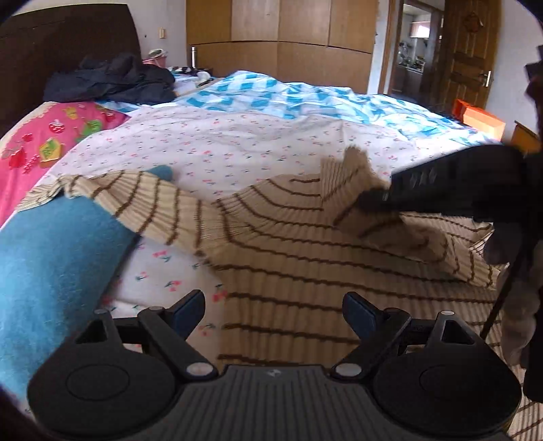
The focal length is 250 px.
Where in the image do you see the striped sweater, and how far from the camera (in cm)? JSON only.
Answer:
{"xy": [305, 271], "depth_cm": 22.3}

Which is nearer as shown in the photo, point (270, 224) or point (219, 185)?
point (270, 224)

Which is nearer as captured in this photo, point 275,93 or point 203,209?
point 203,209

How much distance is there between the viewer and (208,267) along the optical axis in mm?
235

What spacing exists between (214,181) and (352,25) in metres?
2.18

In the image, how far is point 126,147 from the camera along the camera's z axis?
43.1cm

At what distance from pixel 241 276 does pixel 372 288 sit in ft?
0.39

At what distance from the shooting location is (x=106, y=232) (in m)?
0.20

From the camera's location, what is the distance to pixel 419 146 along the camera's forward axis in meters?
0.54

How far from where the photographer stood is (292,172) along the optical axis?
37.8cm

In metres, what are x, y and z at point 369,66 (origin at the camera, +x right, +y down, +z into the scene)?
(0.859, -1.508, 1.772)

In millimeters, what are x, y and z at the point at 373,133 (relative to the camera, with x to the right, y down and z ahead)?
(217, -220, 487)

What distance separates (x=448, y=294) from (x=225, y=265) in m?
0.23

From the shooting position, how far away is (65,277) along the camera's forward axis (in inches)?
5.64

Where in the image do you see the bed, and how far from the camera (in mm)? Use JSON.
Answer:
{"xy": [238, 142], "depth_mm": 460}

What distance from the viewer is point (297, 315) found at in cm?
19.2

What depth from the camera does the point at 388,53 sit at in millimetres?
2030

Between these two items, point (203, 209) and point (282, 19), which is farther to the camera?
point (282, 19)

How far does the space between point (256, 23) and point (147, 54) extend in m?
1.06
